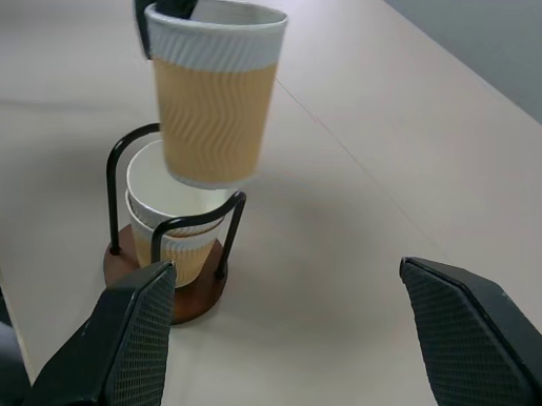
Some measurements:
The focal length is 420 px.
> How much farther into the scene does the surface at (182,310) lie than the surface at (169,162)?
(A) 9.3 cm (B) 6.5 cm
A
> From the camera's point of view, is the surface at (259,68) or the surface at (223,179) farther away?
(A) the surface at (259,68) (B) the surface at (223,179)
B
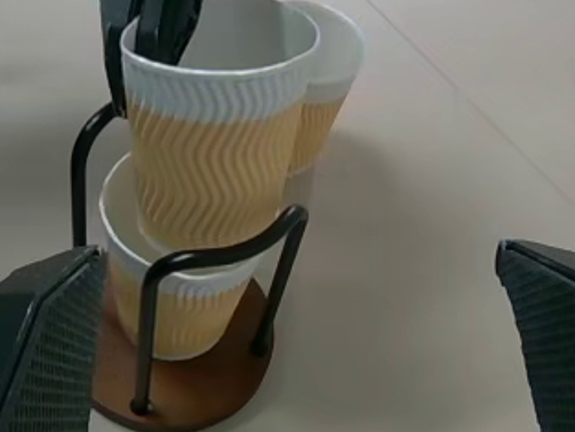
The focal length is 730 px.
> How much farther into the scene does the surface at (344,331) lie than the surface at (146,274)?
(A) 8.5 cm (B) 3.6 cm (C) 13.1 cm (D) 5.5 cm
C
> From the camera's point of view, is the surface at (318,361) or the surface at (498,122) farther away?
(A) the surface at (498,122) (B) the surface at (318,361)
A
